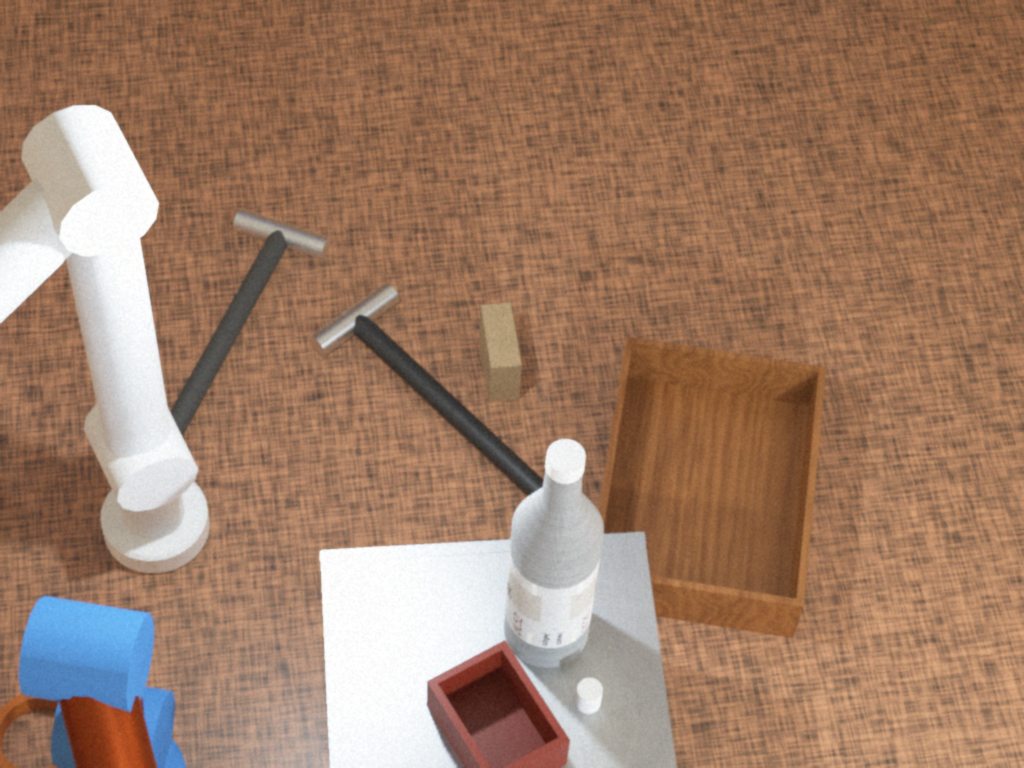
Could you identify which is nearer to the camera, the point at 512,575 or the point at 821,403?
the point at 512,575

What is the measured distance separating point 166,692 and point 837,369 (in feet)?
2.812

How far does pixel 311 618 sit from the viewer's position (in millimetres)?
2179

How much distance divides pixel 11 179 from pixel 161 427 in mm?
578

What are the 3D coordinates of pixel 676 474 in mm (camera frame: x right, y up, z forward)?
(177, -97, 2286)

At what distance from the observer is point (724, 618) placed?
217.5 cm

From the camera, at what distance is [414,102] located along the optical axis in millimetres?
2560

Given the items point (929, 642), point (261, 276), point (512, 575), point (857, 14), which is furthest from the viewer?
point (857, 14)

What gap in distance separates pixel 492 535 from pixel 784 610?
0.319 metres

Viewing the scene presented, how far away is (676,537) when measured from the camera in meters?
2.244

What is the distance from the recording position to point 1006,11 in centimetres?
268.0

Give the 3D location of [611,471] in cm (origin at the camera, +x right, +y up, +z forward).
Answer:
(10.3, -9.1, 220.5)

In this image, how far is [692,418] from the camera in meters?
2.326

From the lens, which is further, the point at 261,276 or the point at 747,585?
the point at 261,276

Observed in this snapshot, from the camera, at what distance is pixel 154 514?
214.1cm

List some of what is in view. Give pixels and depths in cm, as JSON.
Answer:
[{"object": "bottle", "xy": [553, 564], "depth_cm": 172.5}, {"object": "box", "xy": [500, 352], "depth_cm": 228.3}]

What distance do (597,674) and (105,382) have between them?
1.707ft

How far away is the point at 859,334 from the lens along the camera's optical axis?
2.399 m
